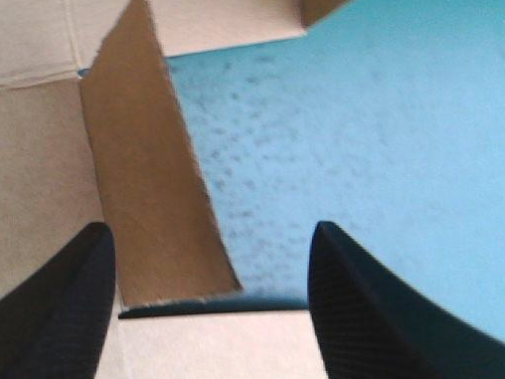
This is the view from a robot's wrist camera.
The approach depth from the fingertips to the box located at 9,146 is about 0.08 meters.
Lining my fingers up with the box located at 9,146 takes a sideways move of 0.08 meters to the left.
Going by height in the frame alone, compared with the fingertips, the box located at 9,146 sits higher.
